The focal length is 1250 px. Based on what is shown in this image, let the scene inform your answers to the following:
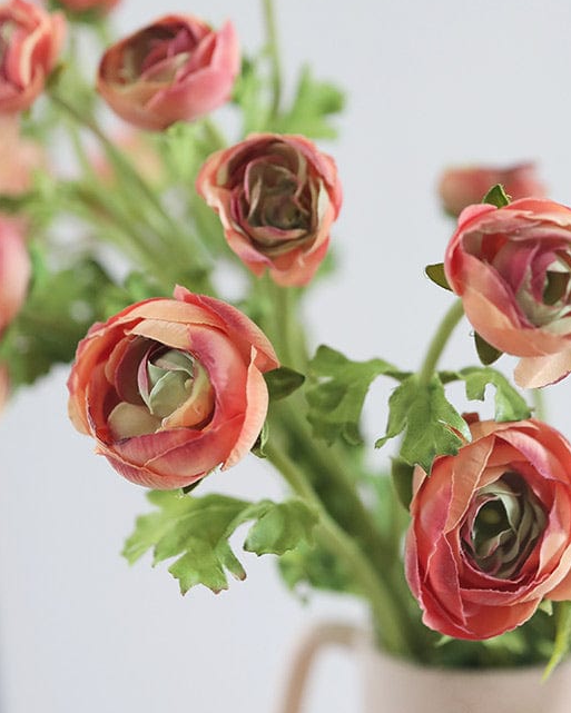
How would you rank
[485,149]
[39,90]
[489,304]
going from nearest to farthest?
[489,304], [39,90], [485,149]

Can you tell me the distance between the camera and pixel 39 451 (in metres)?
1.15

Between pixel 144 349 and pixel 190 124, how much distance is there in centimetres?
15

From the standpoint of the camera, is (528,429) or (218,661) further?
(218,661)

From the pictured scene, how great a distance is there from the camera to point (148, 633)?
45.0 inches

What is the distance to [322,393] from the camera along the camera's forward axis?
47 centimetres

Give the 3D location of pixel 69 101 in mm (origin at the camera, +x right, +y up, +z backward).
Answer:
(-98, 116, -572)

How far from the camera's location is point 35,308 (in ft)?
1.82

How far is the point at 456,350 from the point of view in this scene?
1.01 meters

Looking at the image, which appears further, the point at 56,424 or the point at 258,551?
the point at 56,424

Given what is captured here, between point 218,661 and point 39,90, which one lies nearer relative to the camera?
point 39,90

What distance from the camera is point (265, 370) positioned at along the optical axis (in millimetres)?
402

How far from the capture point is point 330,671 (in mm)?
1095

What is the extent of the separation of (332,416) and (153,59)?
0.51 feet

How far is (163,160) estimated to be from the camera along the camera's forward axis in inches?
25.6

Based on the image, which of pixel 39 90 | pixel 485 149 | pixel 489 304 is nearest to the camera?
pixel 489 304

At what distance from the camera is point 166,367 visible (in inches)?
15.1

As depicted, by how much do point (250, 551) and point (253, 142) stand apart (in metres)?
0.14

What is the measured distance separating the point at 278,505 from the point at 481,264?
0.13m

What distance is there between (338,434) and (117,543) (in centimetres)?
71

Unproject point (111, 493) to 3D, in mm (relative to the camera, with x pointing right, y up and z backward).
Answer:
(-156, -123, -1142)

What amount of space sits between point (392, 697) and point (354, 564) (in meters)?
0.07

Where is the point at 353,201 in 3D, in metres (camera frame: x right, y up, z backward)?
(0.06, 0.13, -1.03)
